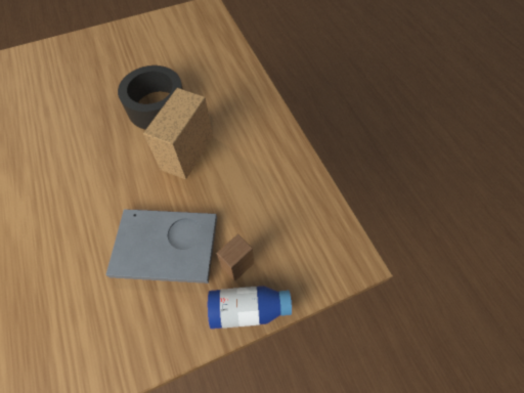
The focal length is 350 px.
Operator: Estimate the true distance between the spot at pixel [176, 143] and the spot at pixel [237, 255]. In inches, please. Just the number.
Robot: 7.0
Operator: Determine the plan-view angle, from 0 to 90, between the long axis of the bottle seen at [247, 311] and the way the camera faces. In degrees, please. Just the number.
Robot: 85
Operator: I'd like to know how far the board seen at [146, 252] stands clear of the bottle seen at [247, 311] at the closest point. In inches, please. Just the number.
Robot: 0.7
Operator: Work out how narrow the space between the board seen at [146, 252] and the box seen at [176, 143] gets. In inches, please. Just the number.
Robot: 2.5
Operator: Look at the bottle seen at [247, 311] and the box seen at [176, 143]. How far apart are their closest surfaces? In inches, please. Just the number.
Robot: 7.4
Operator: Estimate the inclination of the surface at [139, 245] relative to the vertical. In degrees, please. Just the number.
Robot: 90
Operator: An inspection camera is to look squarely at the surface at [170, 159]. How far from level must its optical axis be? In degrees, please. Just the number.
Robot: 0
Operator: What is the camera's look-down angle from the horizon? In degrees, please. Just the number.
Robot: 62
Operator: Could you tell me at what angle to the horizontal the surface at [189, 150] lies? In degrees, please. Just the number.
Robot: 90
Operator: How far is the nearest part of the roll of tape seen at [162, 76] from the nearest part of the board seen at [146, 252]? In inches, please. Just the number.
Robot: 6.2
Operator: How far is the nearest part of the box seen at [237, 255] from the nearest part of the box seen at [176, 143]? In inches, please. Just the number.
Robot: 5.9
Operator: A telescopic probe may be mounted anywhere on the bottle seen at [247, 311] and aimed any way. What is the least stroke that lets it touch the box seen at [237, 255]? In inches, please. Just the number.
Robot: 0.6
